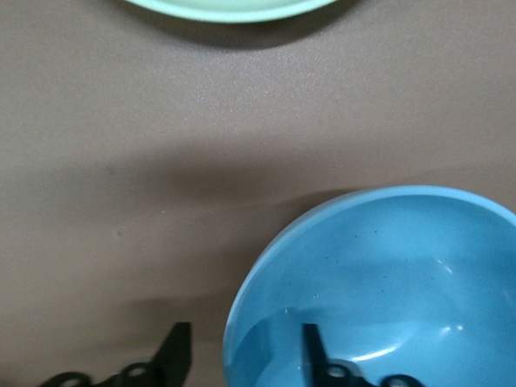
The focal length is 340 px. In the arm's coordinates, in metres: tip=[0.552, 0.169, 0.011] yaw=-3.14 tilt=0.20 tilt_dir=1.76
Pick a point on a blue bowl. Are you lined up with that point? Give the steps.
Blue bowl: pixel (418, 279)
Where the gripper would land: (246, 341)
Offset right in the picture ≈ 0.085 m
Offset up in the picture ≈ 0.027 m
Picture right, in the arm's axes = (cos(yaw), sin(yaw)) = (cos(-3.14), sin(-3.14)) = (-1.000, -0.002)
Picture up, in the arm's axes = (-sin(yaw), cos(yaw)) = (0.002, -1.000)
Move = offset right × picture right + offset up × picture up = 0.085 × (-1.000, -0.002) + 0.027 × (0.002, -1.000) = (-0.085, -0.027) m
New position = tip + move = (0.552, 0.169) + (-0.085, -0.027) = (0.467, 0.142) m
Distance to move = √((-0.085)² + (-0.027)²) = 0.089 m
Lined up (within 0.02 m)? 0.089 ≥ 0.02, so no
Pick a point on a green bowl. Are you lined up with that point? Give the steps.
Green bowl: pixel (210, 15)
Where the gripper would land: (246, 341)
Offset right in the picture ≈ -0.007 m
Offset up in the picture ≈ 0.140 m
Picture right, in the arm's axes = (cos(yaw), sin(yaw)) = (cos(-3.14), sin(-3.14)) = (-1.000, -0.002)
Picture up, in the arm's axes = (-sin(yaw), cos(yaw)) = (0.002, -1.000)
Move = offset right × picture right + offset up × picture up = -0.007 × (-1.000, -0.002) + 0.140 × (0.002, -1.000) = (0.007, -0.140) m
New position = tip + move = (0.552, 0.169) + (0.007, -0.140) = (0.559, 0.029) m
Distance to move = √(0.007² + (-0.140)²) = 0.140 m
Lined up (within 0.02 m)? 0.140 ≥ 0.02, so no
